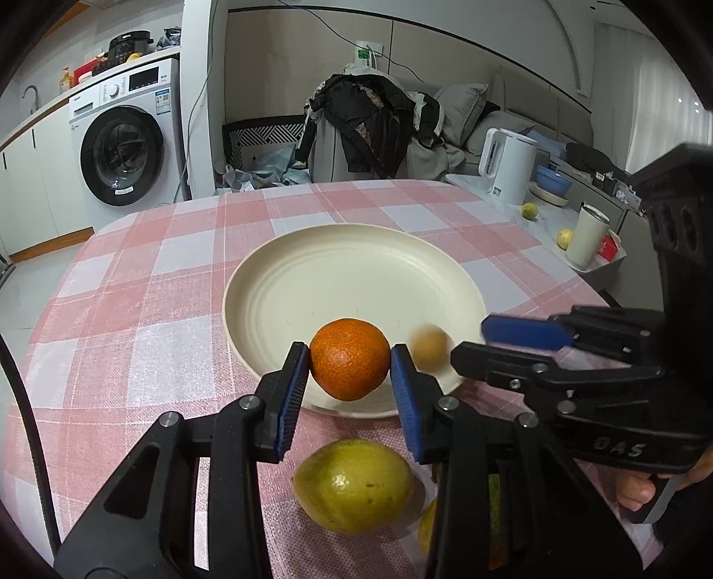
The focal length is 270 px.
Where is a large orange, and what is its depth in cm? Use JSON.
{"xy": [350, 354], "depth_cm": 10.6}
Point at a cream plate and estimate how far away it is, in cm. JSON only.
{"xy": [308, 278], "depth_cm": 23.7}
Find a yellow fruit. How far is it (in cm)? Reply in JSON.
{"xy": [355, 485], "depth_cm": 8.0}
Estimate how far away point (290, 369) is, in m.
0.091
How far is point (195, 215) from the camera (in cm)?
33.5
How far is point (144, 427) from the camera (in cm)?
11.8
